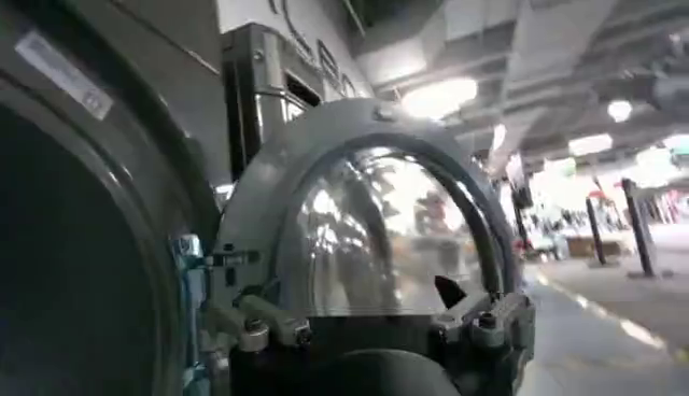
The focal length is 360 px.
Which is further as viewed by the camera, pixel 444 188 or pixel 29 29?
pixel 444 188

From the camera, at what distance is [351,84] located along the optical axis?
486.2 cm

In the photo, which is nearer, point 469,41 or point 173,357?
point 173,357

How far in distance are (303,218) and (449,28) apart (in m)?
6.151

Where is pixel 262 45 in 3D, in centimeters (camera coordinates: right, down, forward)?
(-14.5, -27.4, 61.8)

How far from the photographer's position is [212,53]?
478 millimetres

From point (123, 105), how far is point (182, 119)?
0.209 feet

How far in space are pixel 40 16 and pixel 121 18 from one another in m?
0.071

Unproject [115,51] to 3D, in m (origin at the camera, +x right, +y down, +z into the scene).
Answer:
(-0.217, -0.143, 0.333)

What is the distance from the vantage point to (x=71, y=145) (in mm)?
305

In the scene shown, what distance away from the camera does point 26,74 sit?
0.280m

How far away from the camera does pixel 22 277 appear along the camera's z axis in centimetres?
29.2

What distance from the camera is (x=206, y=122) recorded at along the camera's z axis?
0.440 m

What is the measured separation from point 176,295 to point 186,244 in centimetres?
5.5

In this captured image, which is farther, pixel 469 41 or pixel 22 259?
pixel 469 41

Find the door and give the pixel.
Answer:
[392, 232]

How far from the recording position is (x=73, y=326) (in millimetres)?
318

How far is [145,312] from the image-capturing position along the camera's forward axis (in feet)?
1.150
